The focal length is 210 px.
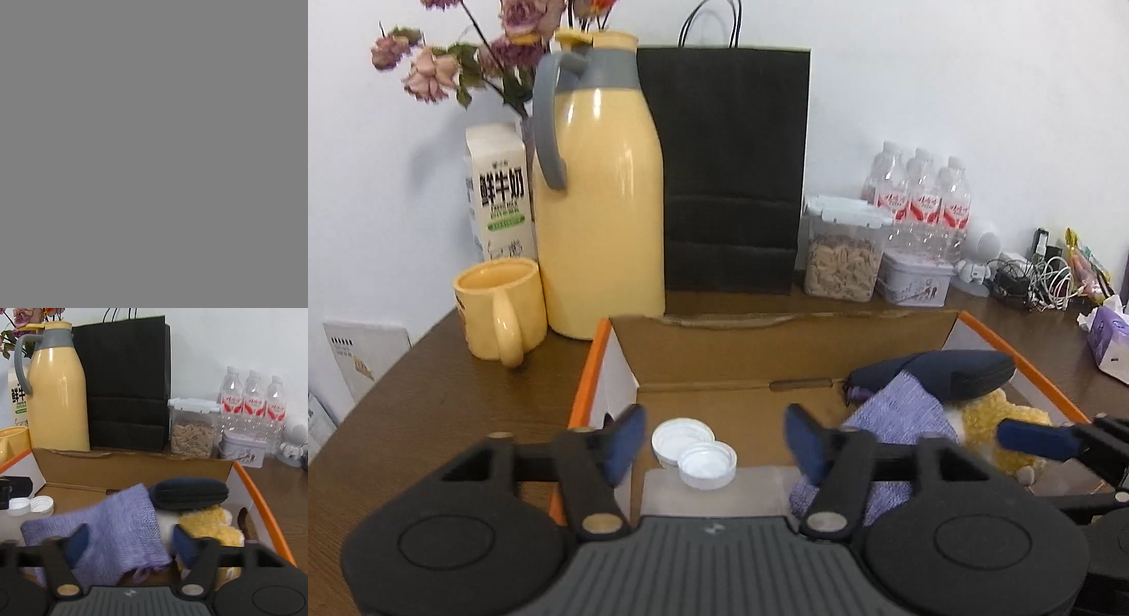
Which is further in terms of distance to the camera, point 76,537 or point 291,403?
point 291,403

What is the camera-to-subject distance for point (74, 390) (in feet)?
1.287

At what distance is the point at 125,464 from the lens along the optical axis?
30.7 centimetres

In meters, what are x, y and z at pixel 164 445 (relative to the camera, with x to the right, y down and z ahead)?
(0.027, -0.040, 0.526)

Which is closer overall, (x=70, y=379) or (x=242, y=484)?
(x=242, y=484)

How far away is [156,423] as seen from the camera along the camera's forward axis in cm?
48.9

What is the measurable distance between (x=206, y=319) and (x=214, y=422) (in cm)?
30.1

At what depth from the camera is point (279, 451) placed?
1.737 feet

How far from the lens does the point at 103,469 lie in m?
0.314

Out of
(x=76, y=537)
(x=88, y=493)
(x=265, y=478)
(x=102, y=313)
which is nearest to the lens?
(x=76, y=537)

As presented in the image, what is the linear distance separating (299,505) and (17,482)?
41.9 cm

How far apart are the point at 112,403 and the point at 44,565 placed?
18.55 inches

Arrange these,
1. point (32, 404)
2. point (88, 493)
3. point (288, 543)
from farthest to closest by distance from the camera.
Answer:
point (32, 404), point (88, 493), point (288, 543)

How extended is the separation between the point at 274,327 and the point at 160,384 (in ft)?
1.269

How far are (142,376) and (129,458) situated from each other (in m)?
0.244

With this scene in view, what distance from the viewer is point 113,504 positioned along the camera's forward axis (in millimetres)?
198

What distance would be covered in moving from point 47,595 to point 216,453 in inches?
19.47

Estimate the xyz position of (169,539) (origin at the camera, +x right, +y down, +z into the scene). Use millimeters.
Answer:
(15, 69, 182)

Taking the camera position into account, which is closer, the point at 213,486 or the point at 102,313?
the point at 213,486

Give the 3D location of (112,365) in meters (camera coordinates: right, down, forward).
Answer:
(-0.094, -0.235, 0.464)

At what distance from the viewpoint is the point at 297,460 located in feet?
1.649

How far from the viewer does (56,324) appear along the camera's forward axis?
13.15 inches

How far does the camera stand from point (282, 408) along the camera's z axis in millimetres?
465
